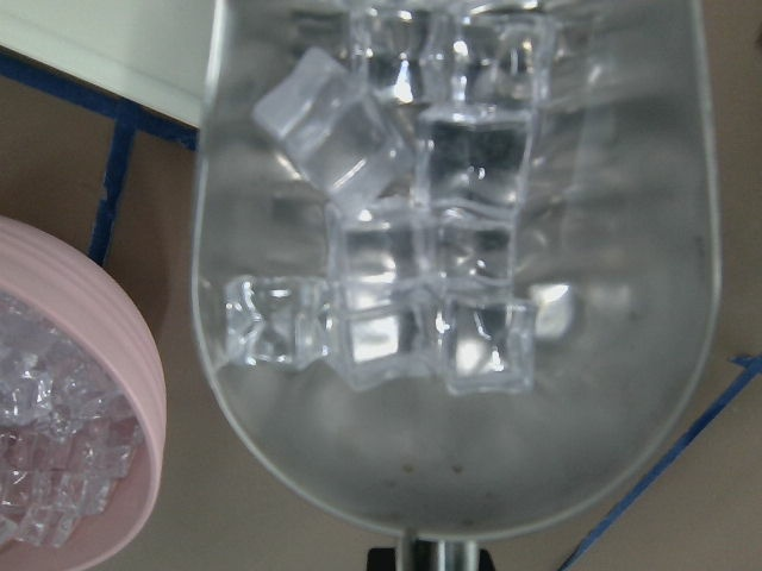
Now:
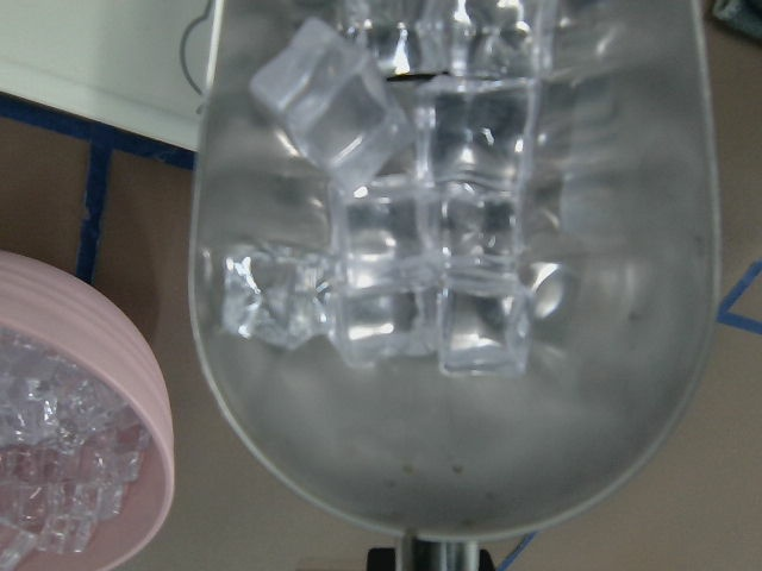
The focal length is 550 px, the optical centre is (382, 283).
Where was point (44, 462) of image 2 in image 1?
[35, 448]
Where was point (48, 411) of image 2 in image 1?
[42, 392]
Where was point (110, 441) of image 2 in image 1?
[102, 432]
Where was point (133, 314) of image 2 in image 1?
[142, 303]
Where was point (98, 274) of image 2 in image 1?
[110, 257]
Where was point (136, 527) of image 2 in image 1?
[118, 526]
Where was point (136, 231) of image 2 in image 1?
[152, 216]
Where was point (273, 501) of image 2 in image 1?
[267, 519]
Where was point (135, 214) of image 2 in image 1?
[153, 199]
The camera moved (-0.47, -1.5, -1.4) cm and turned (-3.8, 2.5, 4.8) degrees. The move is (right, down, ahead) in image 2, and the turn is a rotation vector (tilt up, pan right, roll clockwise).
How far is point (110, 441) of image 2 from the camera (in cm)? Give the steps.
Match in image 1: (102, 432)
Lens distortion: small
With the camera's turn undone = (102, 432) rotated by (3.8, -2.5, -4.8) degrees = (88, 420)
Parallax in x = 88 - 110 = -22 px
Pixels from centre = 88 - 382 = -294 px
Depth = (focal length × move right - pixels from centre × move ahead) / parallax = (550 × (-0.47) - (-294) × (-1.4)) / (-22) = (-258.5 - 411.6) / (-22) = -670.1 / (-22) = 30.5 cm
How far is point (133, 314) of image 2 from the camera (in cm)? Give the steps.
Match in image 1: (142, 303)
Lens distortion: small
With the camera's turn undone = (142, 303) rotated by (3.8, -2.5, -4.8) degrees = (114, 288)
Parallax in y = 288 - 314 = -26 px
Pixels from centre = 288 - 283 = 5 px
Depth = (focal length × move down - pixels from centre × move ahead) / parallax = (550 × (-1.5) - 5 × (-1.4)) / (-26) = (-825 - (-7)) / (-26) = -818 / (-26) = 31.5 cm
